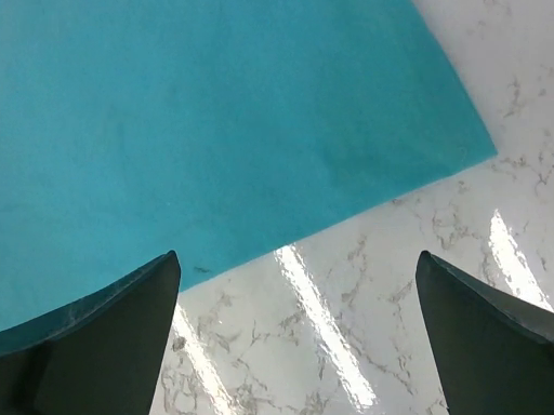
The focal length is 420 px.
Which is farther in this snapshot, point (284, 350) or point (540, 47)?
point (284, 350)

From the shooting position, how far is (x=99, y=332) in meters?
0.095

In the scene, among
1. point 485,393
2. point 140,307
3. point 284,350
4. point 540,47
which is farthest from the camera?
point 284,350

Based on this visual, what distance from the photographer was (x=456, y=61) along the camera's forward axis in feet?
0.670

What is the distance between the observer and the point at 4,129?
1.045 ft

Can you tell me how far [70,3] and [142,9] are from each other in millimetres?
57

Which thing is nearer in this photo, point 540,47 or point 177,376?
point 540,47

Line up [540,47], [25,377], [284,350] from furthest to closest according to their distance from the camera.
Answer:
[284,350] → [540,47] → [25,377]

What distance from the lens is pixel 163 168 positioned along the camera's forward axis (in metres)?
0.273

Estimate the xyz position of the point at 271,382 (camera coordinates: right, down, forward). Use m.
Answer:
(-0.003, 0.109, 0.264)

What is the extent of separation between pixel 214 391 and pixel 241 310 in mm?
62

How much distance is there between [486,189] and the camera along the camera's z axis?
0.677ft

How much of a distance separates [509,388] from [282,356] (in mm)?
190

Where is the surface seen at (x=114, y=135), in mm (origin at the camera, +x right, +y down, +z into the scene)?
(-107, -47, 284)

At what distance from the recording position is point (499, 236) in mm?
207

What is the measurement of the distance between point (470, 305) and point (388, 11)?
0.551ft

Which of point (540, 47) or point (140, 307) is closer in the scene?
point (140, 307)

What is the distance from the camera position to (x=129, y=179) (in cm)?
28.4

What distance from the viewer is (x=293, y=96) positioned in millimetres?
237

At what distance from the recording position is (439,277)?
0.409 ft

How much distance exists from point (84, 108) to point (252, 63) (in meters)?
0.125

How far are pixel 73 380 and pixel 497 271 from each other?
0.645 ft

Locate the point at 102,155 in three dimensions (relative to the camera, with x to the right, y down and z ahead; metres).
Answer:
(-0.117, -0.035, 0.290)
